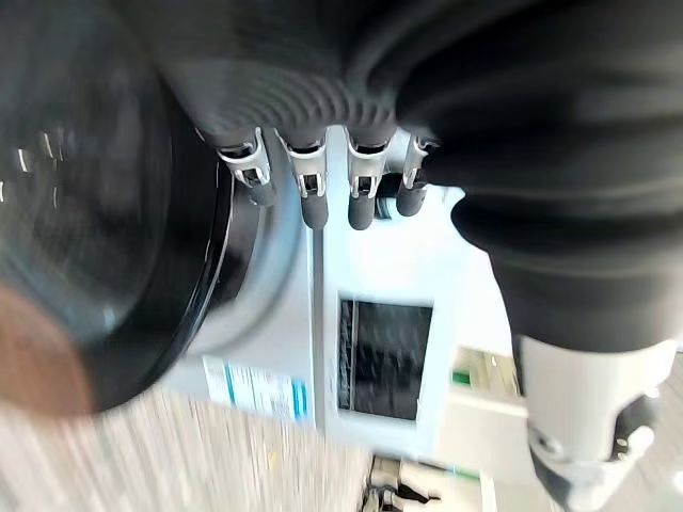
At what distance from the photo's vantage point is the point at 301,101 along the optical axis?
0.252 feet

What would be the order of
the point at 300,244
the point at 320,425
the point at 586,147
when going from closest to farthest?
the point at 586,147 < the point at 300,244 < the point at 320,425

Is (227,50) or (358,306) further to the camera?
(358,306)

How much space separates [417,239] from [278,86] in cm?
21.9

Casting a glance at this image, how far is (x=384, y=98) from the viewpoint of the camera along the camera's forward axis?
0.070m

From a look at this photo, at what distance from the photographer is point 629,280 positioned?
2.44 inches

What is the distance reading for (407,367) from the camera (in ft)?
1.118

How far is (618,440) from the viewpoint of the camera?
3.38 inches

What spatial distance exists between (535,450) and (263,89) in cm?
12.9

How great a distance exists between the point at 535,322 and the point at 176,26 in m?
0.094

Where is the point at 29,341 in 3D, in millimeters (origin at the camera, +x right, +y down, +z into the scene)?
(-215, 45, 223)

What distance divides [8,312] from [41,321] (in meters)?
0.019

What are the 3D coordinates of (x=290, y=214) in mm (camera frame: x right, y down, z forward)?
(-52, -55, 299)

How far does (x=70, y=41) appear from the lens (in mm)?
202

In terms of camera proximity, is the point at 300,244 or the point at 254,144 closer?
the point at 254,144

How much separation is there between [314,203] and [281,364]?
25.8cm

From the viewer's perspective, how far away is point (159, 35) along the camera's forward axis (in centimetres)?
6.1

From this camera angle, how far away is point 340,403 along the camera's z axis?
1.251ft

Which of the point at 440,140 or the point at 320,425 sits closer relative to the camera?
the point at 440,140

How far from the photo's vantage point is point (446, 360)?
1.075ft

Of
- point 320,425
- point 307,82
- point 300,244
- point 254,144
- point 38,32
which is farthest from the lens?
point 320,425

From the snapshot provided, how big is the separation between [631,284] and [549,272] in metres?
0.014

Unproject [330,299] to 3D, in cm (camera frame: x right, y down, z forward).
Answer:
(-1.8, 2.3, 32.5)
